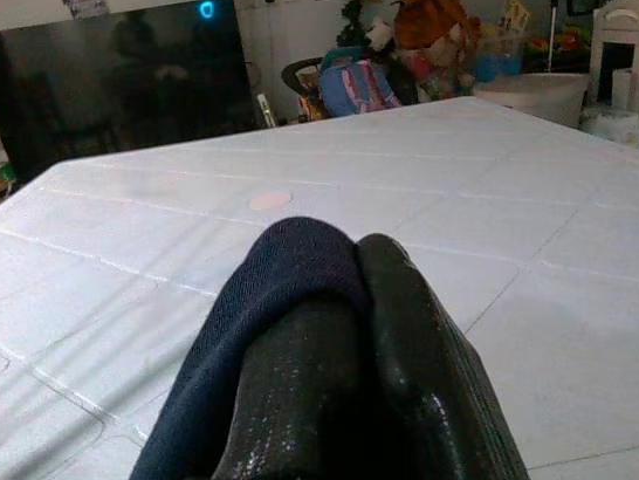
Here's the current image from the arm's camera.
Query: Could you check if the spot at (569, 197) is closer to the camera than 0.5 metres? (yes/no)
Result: yes
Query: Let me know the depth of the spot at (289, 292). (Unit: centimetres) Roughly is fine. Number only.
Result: 7
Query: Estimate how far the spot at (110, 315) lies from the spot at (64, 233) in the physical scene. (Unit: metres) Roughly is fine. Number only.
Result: 0.20
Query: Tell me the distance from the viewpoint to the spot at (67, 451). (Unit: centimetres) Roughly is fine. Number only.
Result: 21
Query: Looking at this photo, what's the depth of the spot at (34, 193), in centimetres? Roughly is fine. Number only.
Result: 61
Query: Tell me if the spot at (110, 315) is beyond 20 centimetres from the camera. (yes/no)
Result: yes
